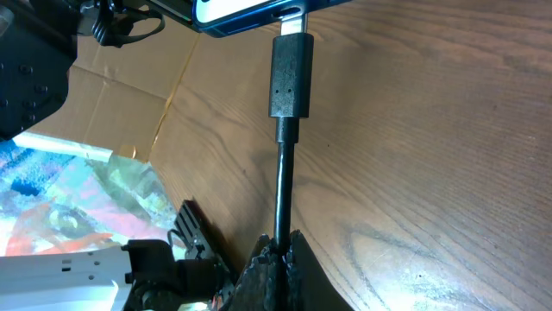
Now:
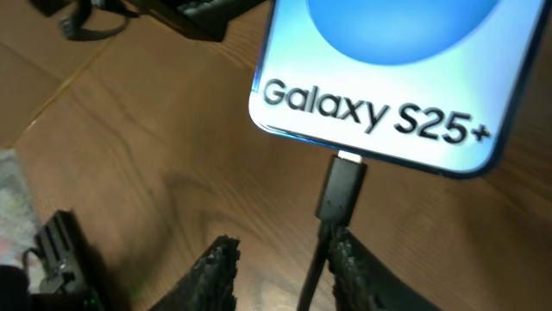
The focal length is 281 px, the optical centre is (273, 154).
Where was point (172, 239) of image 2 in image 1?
[268, 208]
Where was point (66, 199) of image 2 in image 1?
[189, 191]
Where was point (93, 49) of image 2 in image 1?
[180, 65]
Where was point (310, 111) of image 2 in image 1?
moved
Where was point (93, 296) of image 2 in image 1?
[219, 261]
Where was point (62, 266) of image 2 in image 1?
[195, 241]
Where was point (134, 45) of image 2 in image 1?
[207, 50]
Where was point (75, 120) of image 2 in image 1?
[181, 127]
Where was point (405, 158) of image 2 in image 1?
moved
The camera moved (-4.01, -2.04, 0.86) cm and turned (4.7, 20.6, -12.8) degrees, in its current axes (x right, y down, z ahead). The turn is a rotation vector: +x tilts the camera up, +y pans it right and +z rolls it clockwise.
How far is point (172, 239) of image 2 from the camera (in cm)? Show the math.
Match in image 1: (268, 208)
Lens distortion: small
Without the rotation = (268, 208) rotated by (-4.7, -20.6, 12.8) degrees = (145, 223)
Disparity in x = 145 - 172 = -27 px
Pixels from centre = 145 - 273 = -128 px
Depth = (focal length * move right - pixels from centre * move ahead) / disparity = (281 * (-4.01) - (-128) * 0.86) / (-27) = (-1126.81 - (-110.08)) / (-27) = -1016.73 / (-27) = 37.7 cm
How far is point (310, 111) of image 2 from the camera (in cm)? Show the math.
Match in image 1: it moved, so can't triangulate
Depth ≈ 8.5 cm
